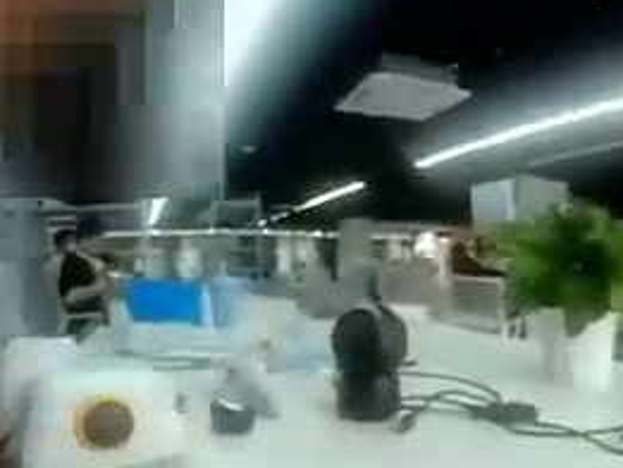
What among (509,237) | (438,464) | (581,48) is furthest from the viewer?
(581,48)

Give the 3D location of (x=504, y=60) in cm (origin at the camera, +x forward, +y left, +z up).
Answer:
(368.1, -155.5, 142.5)

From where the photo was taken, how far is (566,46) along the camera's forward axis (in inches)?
128.22

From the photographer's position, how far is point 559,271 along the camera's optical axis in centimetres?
77.2

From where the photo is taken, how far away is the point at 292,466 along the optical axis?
0.429m

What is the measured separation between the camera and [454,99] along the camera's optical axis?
410.3cm

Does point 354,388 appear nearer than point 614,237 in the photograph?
Yes

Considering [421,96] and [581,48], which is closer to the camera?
[581,48]

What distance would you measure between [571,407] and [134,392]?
2.187 feet

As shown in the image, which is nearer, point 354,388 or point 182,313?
point 354,388

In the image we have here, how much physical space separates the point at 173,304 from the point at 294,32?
2711mm

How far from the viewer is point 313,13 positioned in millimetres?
3296

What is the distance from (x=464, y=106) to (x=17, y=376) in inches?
184.70

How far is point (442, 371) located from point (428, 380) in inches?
3.40

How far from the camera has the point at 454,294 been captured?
12.191ft

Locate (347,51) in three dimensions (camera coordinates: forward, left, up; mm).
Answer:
(3838, -324, 1451)

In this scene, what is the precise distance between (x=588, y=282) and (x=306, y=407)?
498 millimetres

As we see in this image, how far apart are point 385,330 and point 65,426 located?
454mm

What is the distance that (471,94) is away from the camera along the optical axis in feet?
13.763

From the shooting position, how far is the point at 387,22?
11.097 feet

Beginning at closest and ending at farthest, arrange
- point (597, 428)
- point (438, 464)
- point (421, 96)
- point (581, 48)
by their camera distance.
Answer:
point (438, 464)
point (597, 428)
point (581, 48)
point (421, 96)

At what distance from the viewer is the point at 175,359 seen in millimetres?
944

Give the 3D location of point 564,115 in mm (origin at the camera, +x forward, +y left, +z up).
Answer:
(3930, -2190, 1112)
